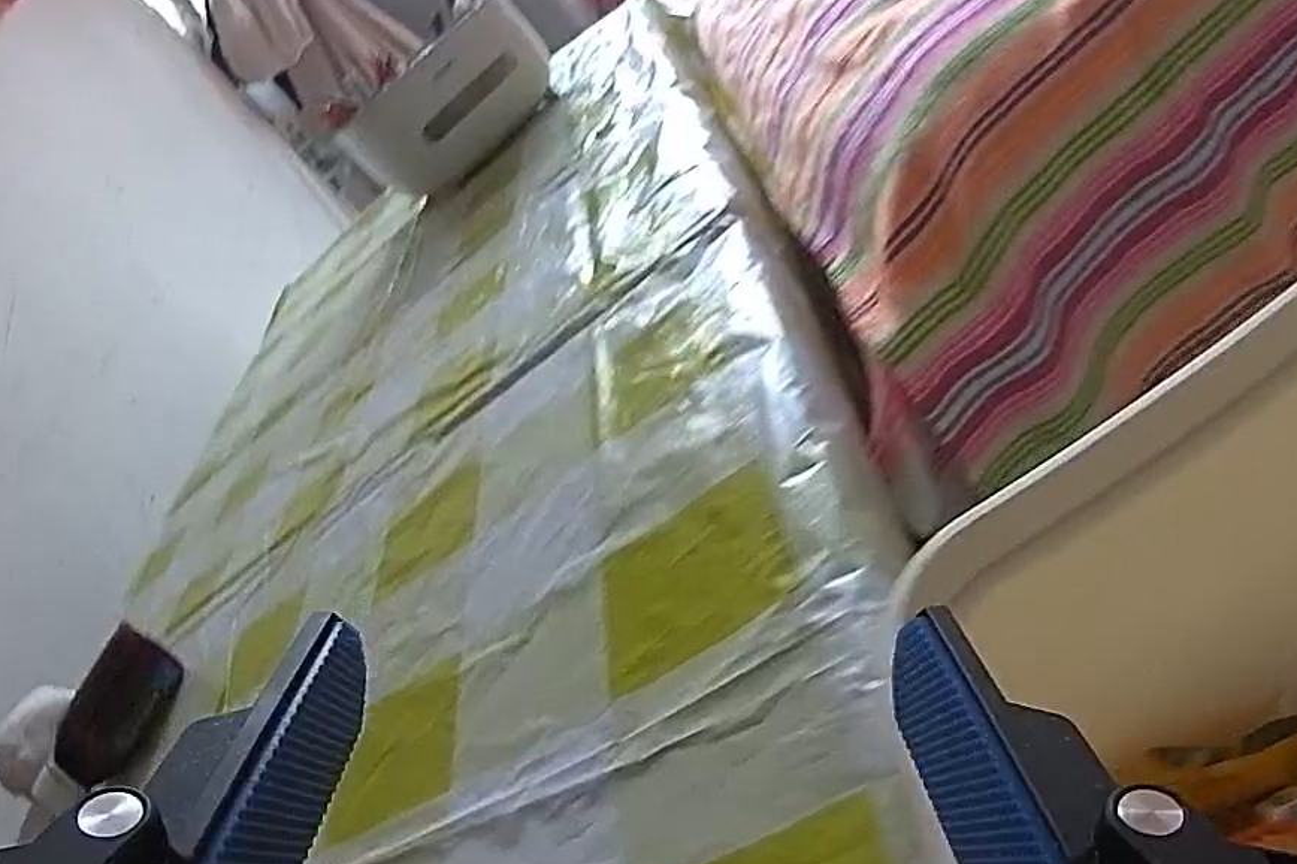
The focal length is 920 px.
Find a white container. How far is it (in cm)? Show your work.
Location: (480, 79)
Edges: (375, 177), (532, 31)
Span in pixels = √((532 − 375)² + (177 − 31)²) = 214 px
Physical span ≈ 19.6 cm
Distance = focal length × physical span / span in pixels = 920 × 19.6 / 214 = 84.3 cm
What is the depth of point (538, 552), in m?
0.288
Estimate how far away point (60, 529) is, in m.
0.824
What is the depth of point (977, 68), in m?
0.314
